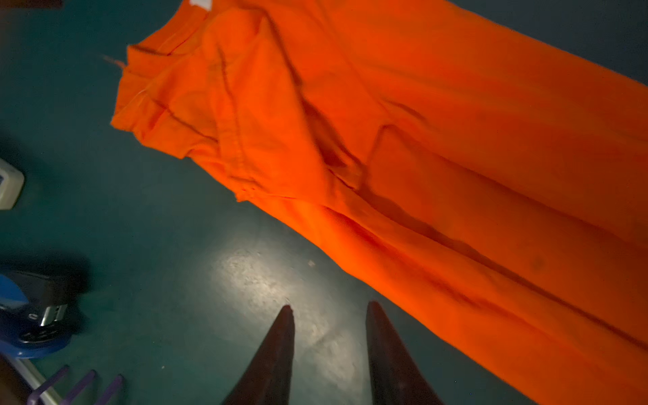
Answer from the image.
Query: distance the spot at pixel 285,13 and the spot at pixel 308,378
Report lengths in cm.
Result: 30.7 centimeters
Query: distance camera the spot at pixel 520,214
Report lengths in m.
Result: 0.181 meters
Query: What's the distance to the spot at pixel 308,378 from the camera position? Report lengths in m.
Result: 0.197 meters
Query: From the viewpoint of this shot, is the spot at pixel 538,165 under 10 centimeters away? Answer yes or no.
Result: no
